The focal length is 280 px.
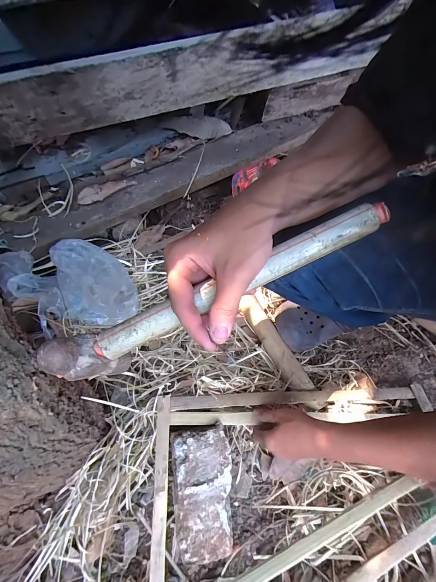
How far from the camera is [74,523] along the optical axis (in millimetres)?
411

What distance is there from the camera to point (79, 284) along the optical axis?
0.559 meters

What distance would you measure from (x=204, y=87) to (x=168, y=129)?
194mm

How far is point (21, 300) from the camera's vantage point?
582mm

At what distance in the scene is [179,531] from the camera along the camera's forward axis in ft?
1.316

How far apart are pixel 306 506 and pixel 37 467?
1.310ft

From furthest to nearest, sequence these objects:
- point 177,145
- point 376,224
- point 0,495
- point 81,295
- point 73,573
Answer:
point 177,145
point 81,295
point 73,573
point 0,495
point 376,224

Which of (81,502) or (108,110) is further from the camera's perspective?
(108,110)

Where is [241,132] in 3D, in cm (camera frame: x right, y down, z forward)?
(7.0, -46.6, 82.1)

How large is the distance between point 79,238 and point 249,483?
2.051ft

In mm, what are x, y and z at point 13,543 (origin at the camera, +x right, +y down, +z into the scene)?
(-304, 373, 414)

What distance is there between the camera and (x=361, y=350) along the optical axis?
62.7cm

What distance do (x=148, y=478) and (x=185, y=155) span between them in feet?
2.459

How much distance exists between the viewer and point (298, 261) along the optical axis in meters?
0.227

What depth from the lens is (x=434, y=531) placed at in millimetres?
433

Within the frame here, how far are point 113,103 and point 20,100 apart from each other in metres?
0.162

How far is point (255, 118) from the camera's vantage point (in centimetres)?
84.3

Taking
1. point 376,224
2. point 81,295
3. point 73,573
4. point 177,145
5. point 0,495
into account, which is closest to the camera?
point 376,224

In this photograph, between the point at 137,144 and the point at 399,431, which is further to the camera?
the point at 137,144

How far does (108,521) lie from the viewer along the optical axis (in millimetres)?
421

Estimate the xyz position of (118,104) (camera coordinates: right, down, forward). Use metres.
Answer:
(-0.204, -0.380, 0.571)

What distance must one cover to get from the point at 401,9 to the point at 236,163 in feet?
1.693

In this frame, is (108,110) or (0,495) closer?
(0,495)
